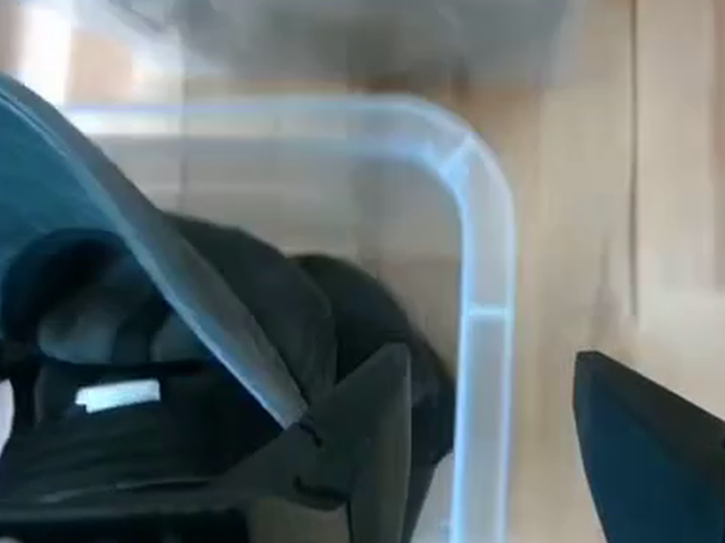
Between the curved brim near (18, 167) and the point at (37, 86), the one closer to the camera is the curved brim near (18, 167).
Between the point at (634, 88) and the point at (266, 469), the one closer to the camera is the point at (266, 469).
Between the point at (159, 440) and the point at (6, 438), the one closer to the camera is the point at (159, 440).
The straight-line distance between the curved brim near (18, 167) and the point at (634, 88) is 24.9 centimeters.
From the viewpoint of this photo, the point at (657, 18) is 27.7 centimeters away.
The point at (440, 90) sits 30.7 centimeters from the camera.
